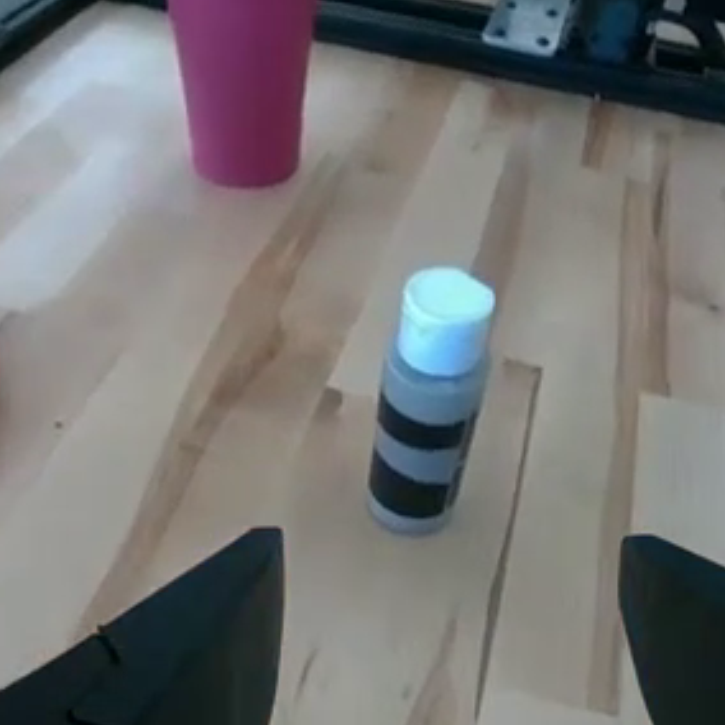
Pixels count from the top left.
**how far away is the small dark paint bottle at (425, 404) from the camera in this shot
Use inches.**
10.0 inches or so.

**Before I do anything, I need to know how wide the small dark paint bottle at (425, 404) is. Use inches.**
I'd say 1.3 inches.

